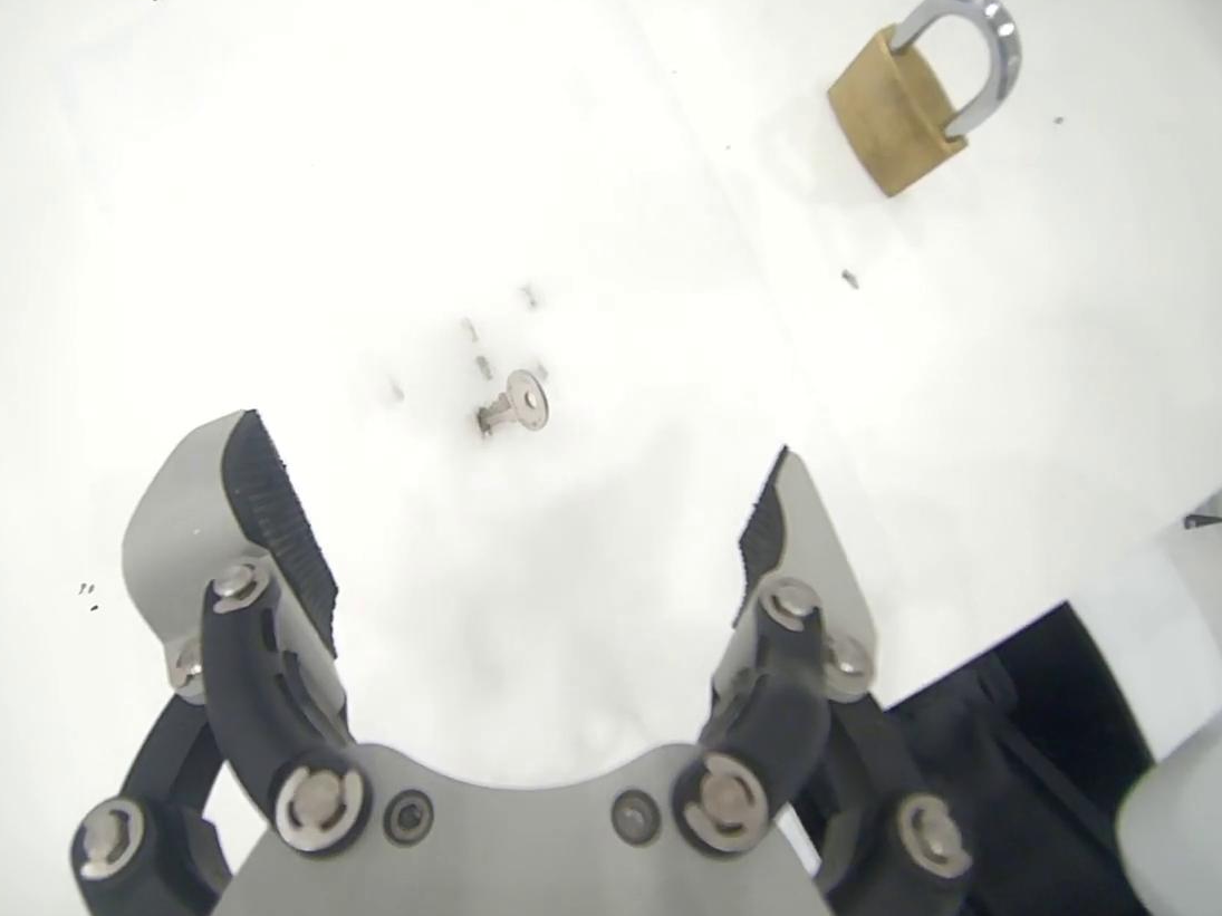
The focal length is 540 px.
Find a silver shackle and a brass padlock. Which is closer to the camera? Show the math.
Silver shackle: pixel (973, 5), depth: about 12.5 cm
Brass padlock: pixel (894, 111), depth: about 16.2 cm
Comparison: 12.5 < 16.2
Closer to the camera: silver shackle
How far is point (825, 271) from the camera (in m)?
0.190
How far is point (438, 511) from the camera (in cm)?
19.4
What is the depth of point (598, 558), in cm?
19.3
